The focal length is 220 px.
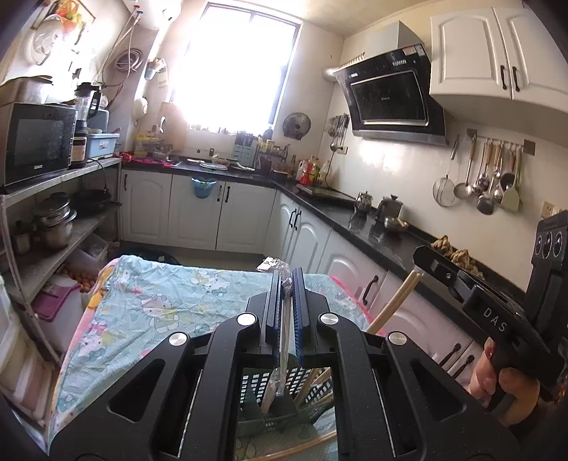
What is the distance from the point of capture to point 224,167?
5.808 feet

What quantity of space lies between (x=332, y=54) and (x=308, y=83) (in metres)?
0.562

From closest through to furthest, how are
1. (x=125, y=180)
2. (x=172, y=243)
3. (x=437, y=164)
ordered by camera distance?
(x=437, y=164)
(x=125, y=180)
(x=172, y=243)

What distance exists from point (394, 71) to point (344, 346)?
141.7 centimetres

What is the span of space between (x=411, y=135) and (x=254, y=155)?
1.468 m

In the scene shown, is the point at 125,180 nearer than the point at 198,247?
Yes

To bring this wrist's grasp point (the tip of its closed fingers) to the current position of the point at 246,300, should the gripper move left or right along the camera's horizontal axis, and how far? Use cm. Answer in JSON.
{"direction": "left", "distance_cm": 10.1}

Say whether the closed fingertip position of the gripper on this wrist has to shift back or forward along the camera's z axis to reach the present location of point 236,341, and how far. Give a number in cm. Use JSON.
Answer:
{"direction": "back", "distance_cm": 6.4}

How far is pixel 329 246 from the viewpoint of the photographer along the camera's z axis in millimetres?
1023

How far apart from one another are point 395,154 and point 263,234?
4.007 ft

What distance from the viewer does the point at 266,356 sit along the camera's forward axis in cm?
6.6

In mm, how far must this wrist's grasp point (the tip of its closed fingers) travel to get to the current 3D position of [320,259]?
982

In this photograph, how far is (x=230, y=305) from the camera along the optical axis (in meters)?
0.534

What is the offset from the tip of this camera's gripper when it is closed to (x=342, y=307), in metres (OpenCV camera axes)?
(0.182, 0.217, 0.497)

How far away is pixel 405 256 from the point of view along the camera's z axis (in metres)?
0.700

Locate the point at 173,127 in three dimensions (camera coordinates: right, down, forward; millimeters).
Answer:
(-1026, -922, 1710)

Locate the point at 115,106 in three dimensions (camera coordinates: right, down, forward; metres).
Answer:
(-1.379, -0.987, 1.192)

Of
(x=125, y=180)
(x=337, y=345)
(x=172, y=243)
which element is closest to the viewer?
(x=337, y=345)

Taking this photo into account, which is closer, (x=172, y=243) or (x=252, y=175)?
(x=172, y=243)

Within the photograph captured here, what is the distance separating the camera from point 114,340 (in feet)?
0.994

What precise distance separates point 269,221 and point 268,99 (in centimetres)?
130.7

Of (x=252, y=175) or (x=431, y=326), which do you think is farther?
(x=252, y=175)

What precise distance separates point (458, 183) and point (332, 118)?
156.7 cm

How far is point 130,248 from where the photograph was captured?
1.410m

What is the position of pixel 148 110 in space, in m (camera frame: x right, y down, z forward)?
(-1.268, -1.089, 1.560)

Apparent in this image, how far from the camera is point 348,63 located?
1.768 meters

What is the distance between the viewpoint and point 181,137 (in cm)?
178.6
